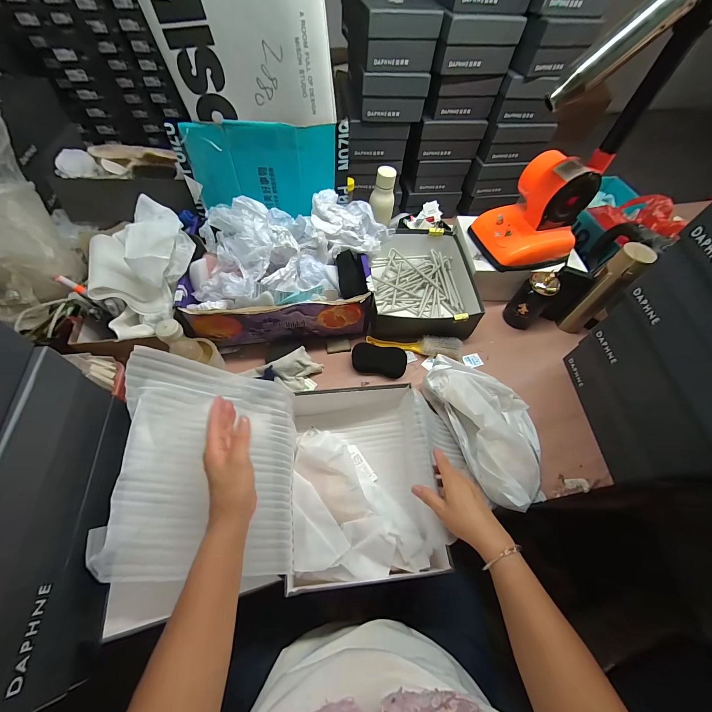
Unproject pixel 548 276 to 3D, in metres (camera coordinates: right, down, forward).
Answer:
(0.443, -0.182, 0.696)

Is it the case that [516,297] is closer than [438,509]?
No

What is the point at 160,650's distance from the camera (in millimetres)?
283

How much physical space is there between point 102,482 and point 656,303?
2.761 feet

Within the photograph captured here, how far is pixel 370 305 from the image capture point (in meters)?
0.678

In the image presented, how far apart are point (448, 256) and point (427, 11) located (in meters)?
0.510

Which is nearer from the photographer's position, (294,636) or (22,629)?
(22,629)

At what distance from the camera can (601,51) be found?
18.24 inches

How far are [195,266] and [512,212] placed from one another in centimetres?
73.8

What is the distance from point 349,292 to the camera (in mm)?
646

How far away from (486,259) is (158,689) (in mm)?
889

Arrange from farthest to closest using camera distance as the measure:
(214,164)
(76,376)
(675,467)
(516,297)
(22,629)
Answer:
(516,297), (214,164), (675,467), (76,376), (22,629)

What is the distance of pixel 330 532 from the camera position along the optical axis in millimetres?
462

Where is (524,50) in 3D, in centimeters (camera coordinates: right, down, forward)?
(38.4, -69.7, 68.9)

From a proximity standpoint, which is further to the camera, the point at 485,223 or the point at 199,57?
the point at 485,223

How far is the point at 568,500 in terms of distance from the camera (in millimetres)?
969

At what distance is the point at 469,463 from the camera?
558 mm

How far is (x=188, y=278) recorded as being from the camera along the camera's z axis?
2.098 feet

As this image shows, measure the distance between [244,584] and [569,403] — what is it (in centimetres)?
72.4

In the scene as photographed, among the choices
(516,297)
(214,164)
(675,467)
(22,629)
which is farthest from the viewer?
(516,297)

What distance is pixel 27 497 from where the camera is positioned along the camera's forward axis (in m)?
0.273

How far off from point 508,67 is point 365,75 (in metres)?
0.345

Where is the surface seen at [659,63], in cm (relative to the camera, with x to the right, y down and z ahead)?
(50.1, -48.3, 49.9)
